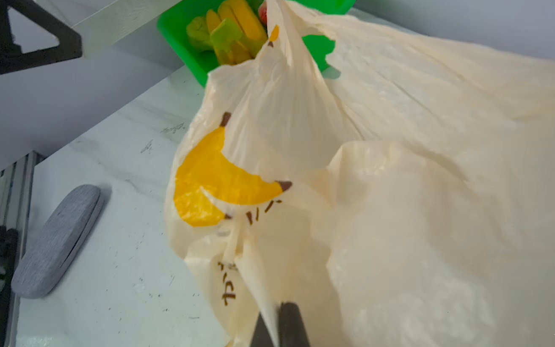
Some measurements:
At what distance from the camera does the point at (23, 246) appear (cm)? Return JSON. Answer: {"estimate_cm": 47}
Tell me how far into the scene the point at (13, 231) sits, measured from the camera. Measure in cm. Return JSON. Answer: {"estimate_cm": 49}
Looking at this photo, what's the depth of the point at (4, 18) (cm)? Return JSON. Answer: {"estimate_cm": 19}
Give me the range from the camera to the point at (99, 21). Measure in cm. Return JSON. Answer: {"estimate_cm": 42}
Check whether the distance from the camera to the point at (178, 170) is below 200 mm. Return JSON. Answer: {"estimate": true}
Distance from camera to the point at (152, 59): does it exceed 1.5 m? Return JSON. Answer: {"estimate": false}
